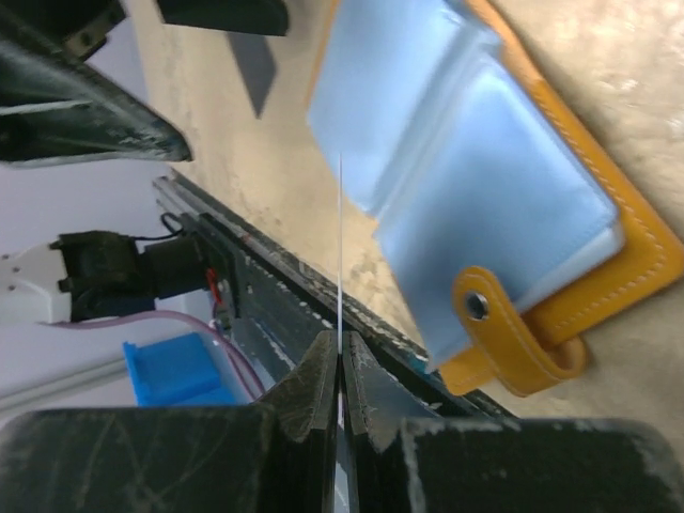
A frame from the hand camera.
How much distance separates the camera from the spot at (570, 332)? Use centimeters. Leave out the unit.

12.5

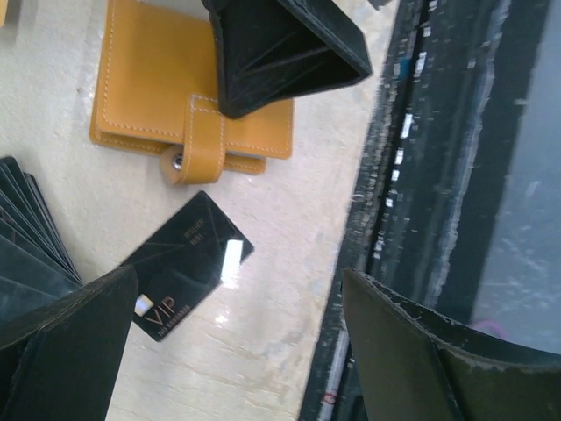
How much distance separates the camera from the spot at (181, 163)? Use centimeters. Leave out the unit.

19.4

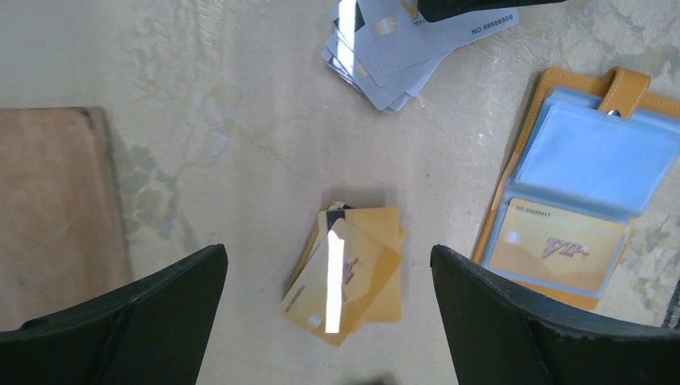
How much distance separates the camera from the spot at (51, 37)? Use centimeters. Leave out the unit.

22.8

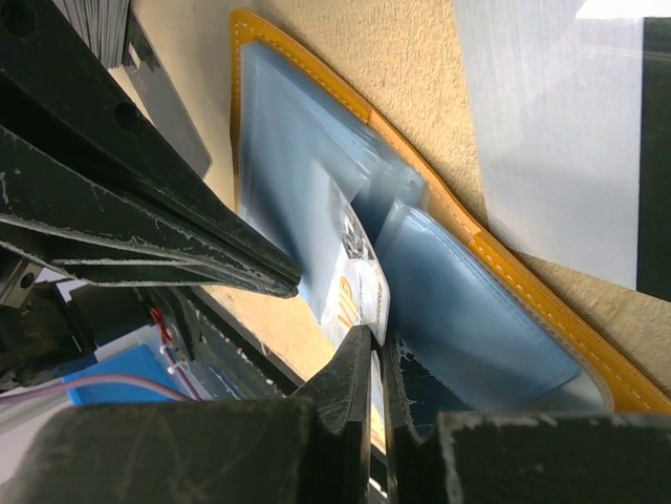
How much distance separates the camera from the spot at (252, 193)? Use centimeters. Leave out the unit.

17.8

